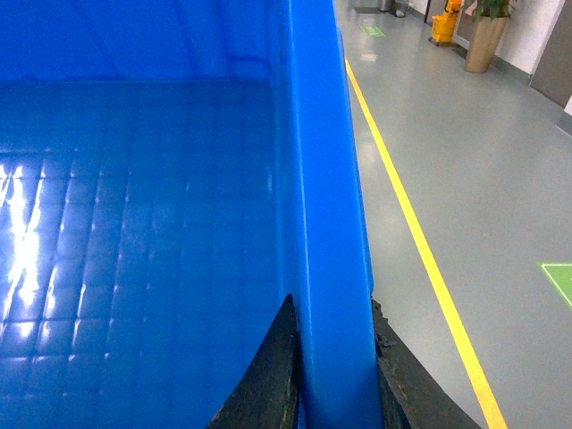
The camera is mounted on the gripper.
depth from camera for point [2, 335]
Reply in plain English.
The distance between the lens and point [2, 335] is 22.4 cm.
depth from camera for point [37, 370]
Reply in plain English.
The distance between the lens and point [37, 370] is 21.6 cm.
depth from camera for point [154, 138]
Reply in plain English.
The distance between the lens and point [154, 138] is 27.5 cm.
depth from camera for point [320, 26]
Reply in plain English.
The distance between the lens and point [320, 26] is 11.2 cm.
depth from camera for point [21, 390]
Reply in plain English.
The distance between the lens and point [21, 390] is 21.0 cm.
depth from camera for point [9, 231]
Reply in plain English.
The distance between the lens and point [9, 231] is 24.9 cm.
